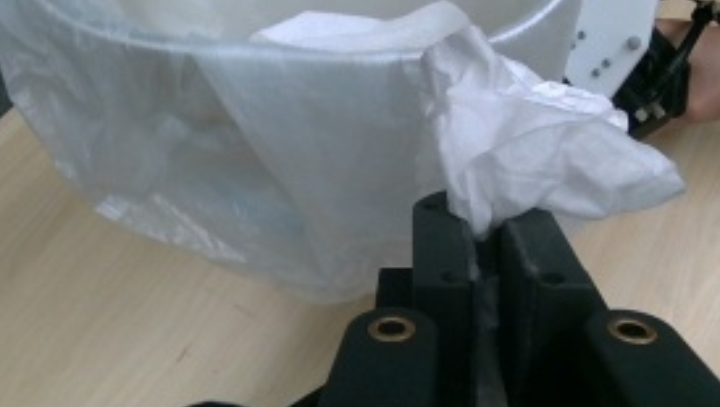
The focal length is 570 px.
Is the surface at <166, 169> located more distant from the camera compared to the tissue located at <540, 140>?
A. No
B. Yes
B

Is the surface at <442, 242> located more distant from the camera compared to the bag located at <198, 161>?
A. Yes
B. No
B

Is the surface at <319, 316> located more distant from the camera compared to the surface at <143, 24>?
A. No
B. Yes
B

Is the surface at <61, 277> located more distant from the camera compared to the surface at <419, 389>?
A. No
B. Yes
B

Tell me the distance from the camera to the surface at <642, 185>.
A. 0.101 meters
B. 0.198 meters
A

